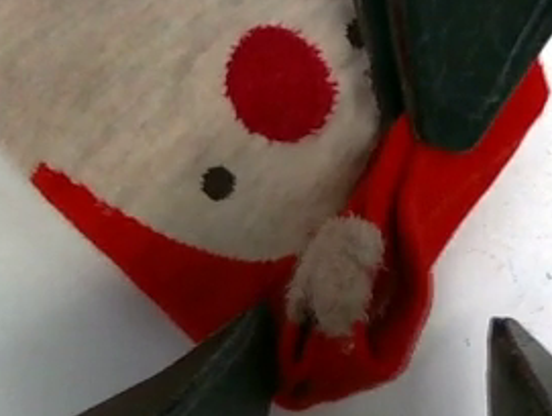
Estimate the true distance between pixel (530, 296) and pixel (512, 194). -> ~0.025m
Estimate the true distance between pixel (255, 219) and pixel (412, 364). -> ~0.047m
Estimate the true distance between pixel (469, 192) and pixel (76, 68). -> ~0.079m
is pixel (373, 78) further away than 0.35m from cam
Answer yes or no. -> no
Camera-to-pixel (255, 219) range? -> ~0.163m
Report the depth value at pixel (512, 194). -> ~0.189m
